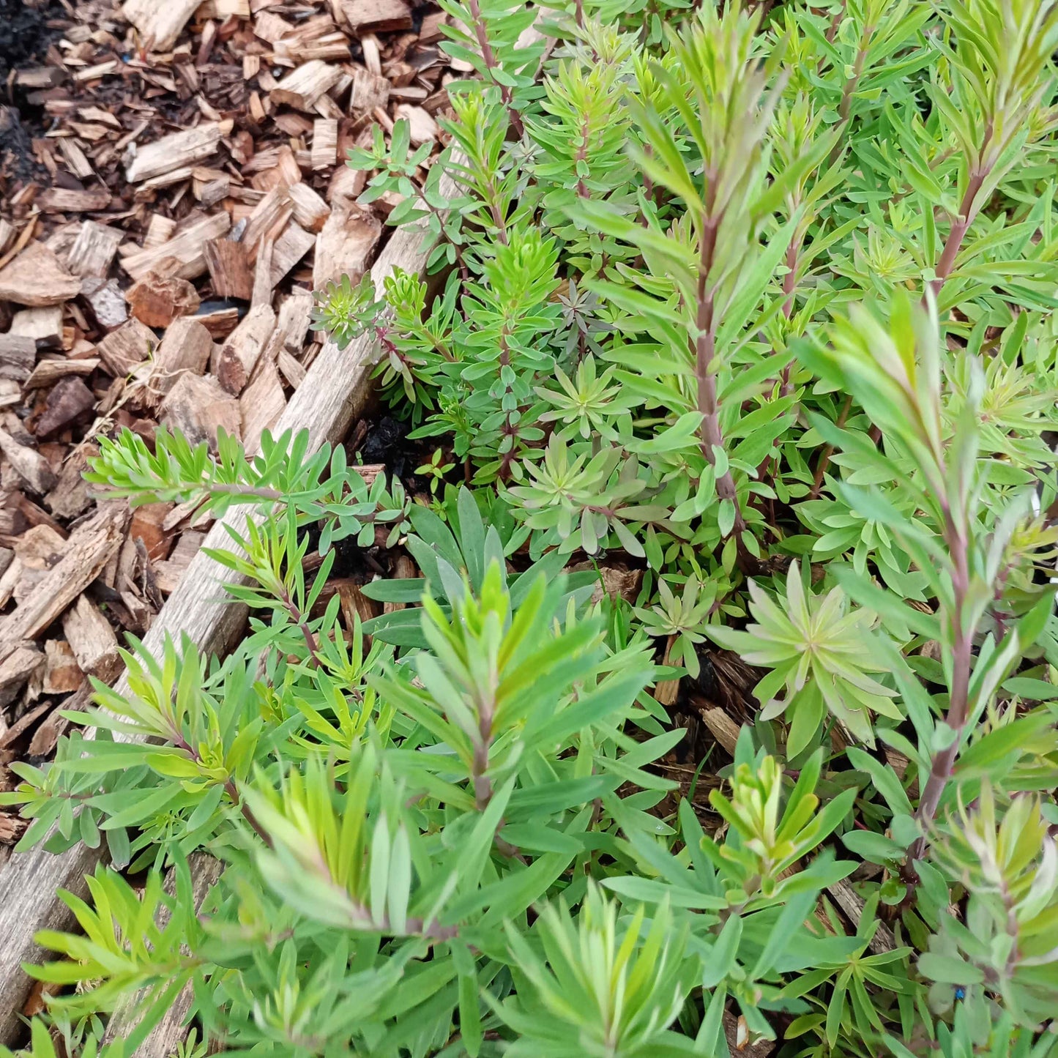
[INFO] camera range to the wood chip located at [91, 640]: 469 millimetres
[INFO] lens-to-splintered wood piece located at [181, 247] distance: 563 millimetres
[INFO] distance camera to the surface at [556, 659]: 261 millimetres
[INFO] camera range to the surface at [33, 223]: 572 millimetres
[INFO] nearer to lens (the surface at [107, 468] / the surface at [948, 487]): the surface at [948, 487]
